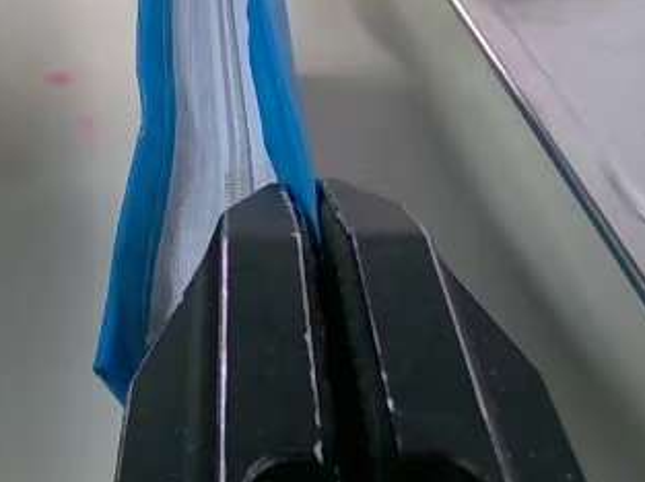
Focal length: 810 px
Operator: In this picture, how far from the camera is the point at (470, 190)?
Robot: ~21.7 cm
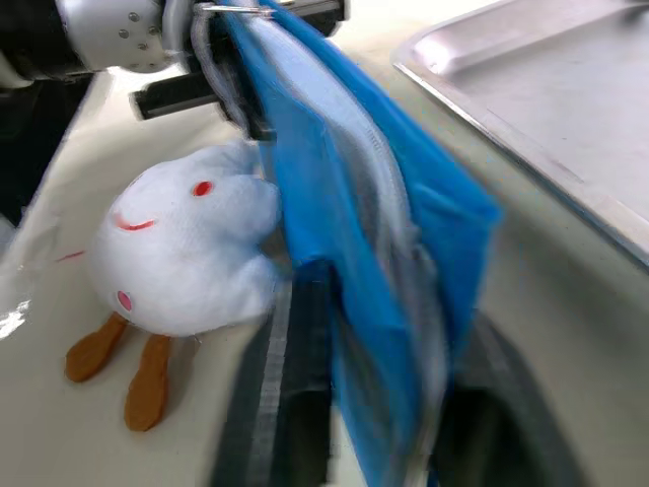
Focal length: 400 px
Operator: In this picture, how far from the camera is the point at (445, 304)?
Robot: ~6.7 cm
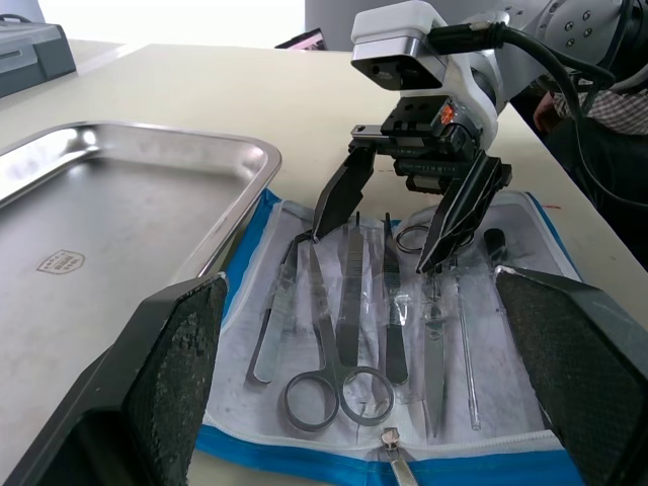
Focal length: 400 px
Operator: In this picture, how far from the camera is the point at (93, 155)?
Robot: ~36.1 cm
